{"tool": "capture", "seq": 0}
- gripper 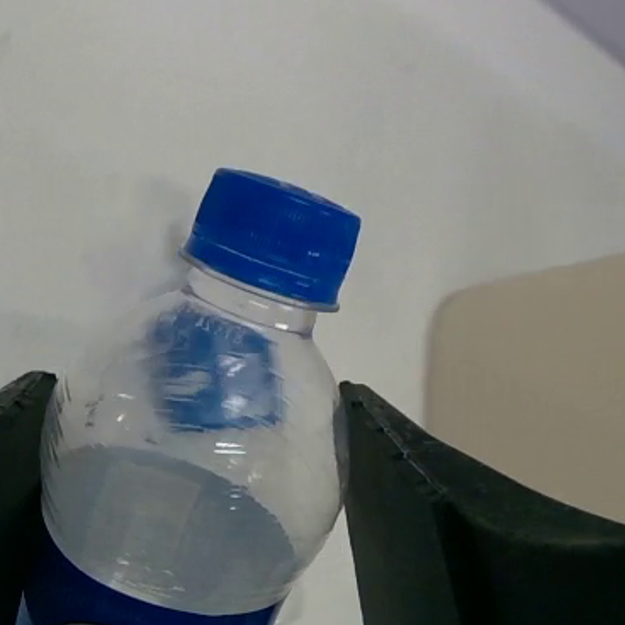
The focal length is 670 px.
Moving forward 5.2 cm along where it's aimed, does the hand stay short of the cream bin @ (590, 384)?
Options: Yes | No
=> Yes
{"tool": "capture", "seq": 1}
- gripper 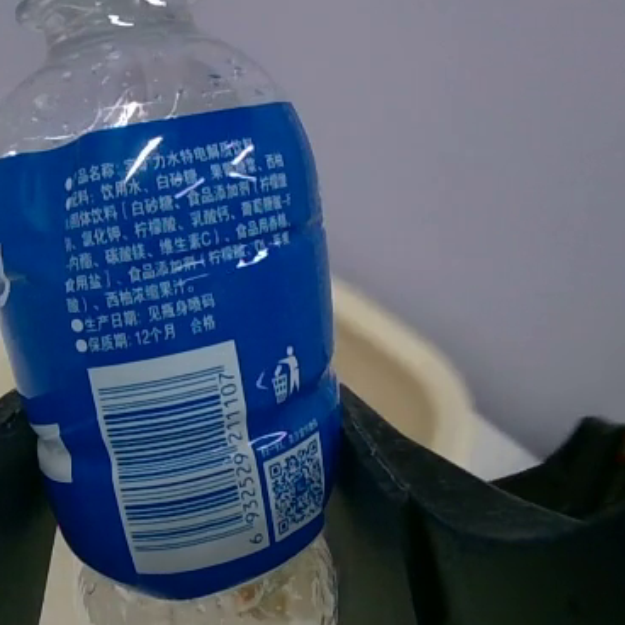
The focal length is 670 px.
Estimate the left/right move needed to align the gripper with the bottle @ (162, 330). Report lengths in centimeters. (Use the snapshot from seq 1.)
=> left 0.2 cm
